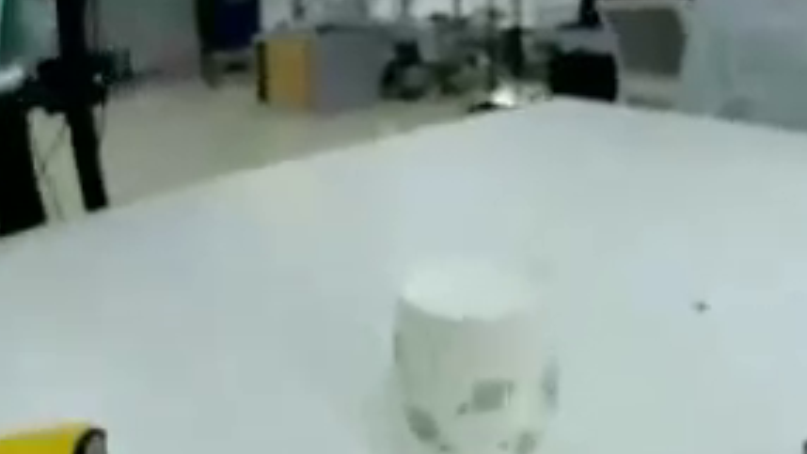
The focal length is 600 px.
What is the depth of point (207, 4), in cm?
552.5
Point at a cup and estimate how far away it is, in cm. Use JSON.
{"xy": [469, 345], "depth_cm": 17.7}
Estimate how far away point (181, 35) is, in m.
5.645
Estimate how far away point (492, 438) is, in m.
0.184
